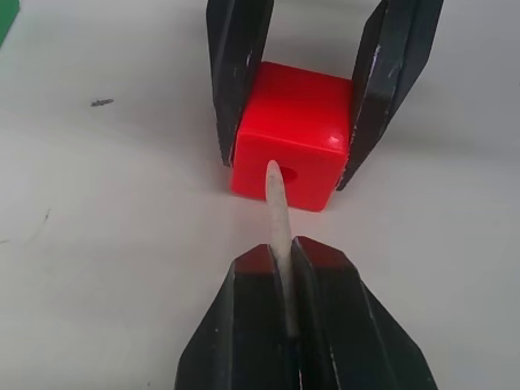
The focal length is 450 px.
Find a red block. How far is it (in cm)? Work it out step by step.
Position in the image: (291, 136)
Opposite edges: (239, 126), (348, 149)
Apparent span = sqrt((348 - 239)**2 + (149 - 126)**2) = 111 px
Physical span ~ 2.8 cm
Depth = focal length * physical span / apparent span = 450 * 2.8 / 111 = 11.4 cm
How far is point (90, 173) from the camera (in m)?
0.138
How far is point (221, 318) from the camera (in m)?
0.071
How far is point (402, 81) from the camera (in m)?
0.112
